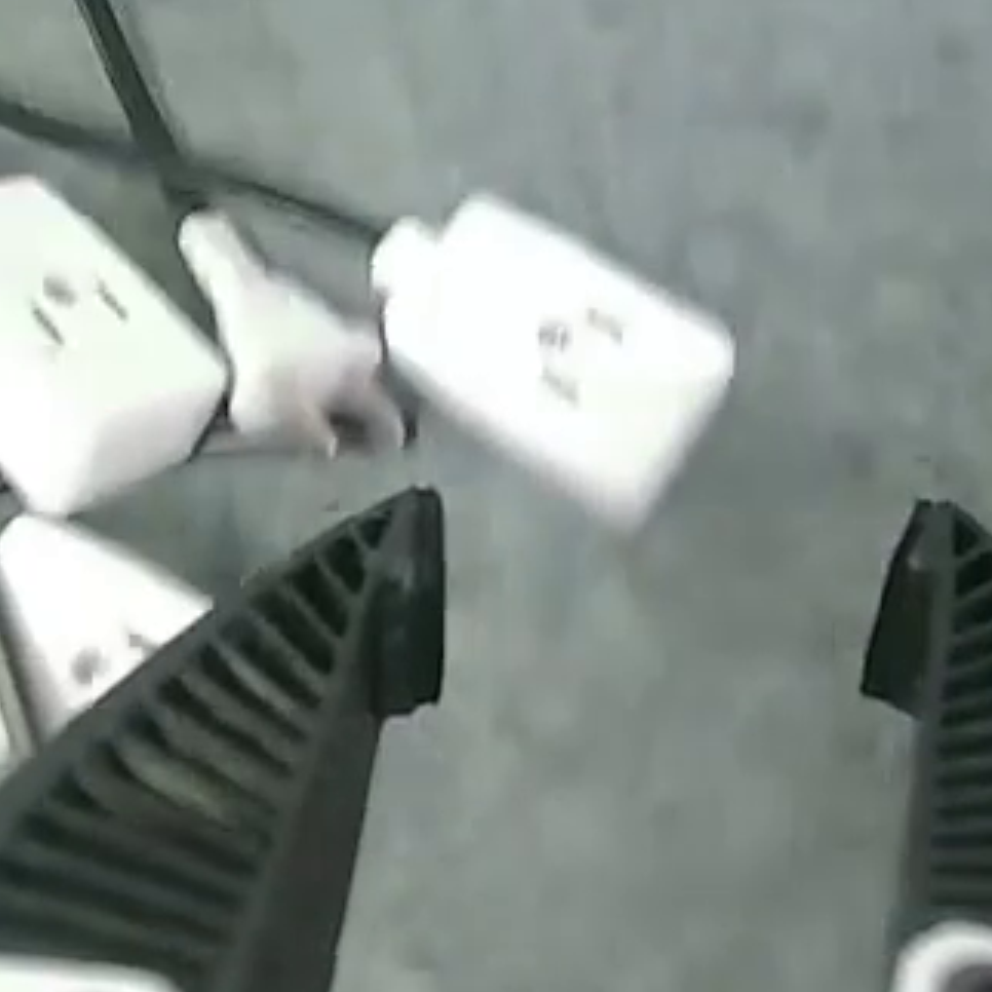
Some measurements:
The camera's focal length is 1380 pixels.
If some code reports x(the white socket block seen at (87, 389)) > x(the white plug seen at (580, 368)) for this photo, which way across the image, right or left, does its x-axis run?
Left.
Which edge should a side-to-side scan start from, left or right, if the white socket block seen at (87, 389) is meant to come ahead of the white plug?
Left.
